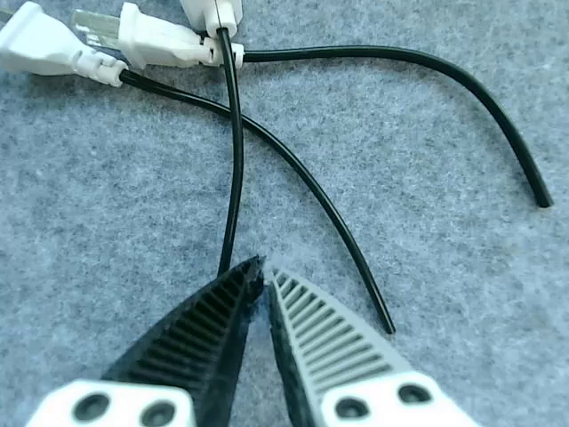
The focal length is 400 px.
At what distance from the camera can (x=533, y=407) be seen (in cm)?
12.7

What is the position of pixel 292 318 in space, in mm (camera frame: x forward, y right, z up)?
(100, 2, -26)

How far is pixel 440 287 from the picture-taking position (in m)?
0.13

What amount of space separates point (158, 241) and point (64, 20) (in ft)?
0.27

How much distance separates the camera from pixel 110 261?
13.3 cm

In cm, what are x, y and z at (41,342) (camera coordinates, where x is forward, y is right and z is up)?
(13.1, -7.9, -4.2)

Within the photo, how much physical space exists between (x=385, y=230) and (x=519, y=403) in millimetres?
68

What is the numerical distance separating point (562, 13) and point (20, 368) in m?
0.21

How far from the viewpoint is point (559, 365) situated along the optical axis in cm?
12.7

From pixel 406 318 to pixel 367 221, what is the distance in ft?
0.11

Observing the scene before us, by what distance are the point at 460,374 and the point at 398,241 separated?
4.6 centimetres

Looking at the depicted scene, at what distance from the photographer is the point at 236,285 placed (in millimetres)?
114

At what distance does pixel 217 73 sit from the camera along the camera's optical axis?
0.14 m

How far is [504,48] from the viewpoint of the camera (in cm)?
13.4

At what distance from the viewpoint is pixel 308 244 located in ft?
0.43

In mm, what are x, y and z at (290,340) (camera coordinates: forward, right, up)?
(92, 1, -29)

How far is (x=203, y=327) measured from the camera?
9.6 cm

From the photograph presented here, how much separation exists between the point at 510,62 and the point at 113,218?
141 mm
